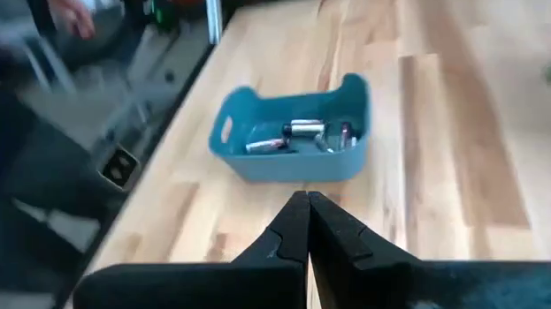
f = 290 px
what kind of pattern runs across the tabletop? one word woodgrain
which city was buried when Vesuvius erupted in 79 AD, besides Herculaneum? Pompeii
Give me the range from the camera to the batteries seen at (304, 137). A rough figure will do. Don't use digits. Thirteen inches
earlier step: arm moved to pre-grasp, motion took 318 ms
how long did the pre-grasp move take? 318 ms
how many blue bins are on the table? Just one
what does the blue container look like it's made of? Plastic
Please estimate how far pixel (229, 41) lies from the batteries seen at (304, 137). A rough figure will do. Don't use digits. Twelve inches
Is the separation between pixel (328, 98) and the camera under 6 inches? No
